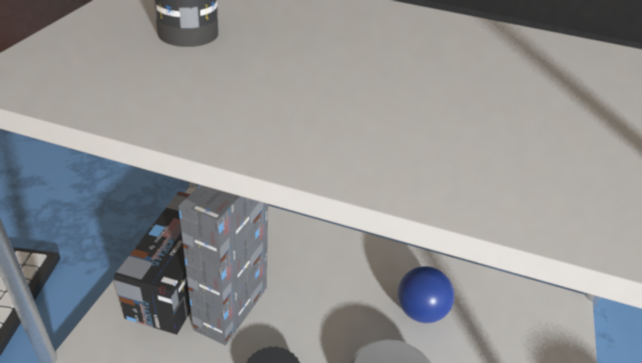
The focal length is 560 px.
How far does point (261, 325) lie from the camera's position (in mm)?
588

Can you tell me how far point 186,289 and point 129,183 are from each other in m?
0.262

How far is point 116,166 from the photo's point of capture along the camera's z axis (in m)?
0.793

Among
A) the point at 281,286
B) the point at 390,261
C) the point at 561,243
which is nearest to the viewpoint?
the point at 561,243

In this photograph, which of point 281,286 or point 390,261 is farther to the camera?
point 390,261

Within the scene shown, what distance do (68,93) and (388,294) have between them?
1.340 ft

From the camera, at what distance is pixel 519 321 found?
61.7 cm

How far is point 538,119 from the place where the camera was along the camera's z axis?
37.5 centimetres

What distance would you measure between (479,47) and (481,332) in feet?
1.029

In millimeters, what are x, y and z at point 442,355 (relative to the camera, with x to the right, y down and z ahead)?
(126, 180, 576)

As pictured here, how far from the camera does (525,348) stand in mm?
590

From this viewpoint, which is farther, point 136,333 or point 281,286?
point 281,286

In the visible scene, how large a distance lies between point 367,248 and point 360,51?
0.314m

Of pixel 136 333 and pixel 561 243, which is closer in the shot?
pixel 561 243

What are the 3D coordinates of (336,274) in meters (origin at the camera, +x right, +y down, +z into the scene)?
(0.018, 0.109, 0.649)

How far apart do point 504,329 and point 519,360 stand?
38mm

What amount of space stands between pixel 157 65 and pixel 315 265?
1.112 ft

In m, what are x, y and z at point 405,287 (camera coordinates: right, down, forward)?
(0.088, 0.111, 0.583)

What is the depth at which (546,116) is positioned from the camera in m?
0.378

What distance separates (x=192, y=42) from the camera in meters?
0.415

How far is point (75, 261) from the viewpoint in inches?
25.82

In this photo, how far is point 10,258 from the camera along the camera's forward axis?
0.441 m

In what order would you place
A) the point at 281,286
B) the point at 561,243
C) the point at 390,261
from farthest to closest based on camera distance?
the point at 390,261 → the point at 281,286 → the point at 561,243
